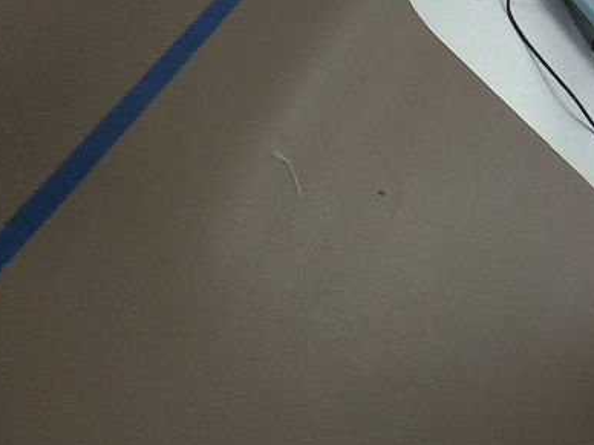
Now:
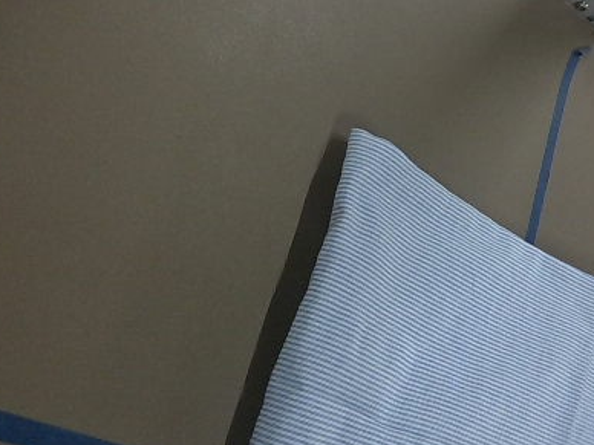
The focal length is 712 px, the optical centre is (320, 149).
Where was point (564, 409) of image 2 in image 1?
out of view
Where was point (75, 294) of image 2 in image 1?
out of view
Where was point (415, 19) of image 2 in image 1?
[542, 363]
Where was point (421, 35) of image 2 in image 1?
[550, 383]
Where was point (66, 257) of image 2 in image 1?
out of view
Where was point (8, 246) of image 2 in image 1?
out of view
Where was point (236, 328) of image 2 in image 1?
out of view
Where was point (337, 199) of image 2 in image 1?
out of view
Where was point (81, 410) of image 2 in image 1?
out of view
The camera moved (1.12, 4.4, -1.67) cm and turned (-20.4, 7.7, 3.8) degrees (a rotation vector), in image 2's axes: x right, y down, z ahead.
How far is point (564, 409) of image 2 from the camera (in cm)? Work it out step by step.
Match in image 1: out of view, so can't triangulate
Depth by eye: about 46.8 cm
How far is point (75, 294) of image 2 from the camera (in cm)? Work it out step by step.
Match in image 1: out of view, so can't triangulate
Depth by eye: about 28.3 cm
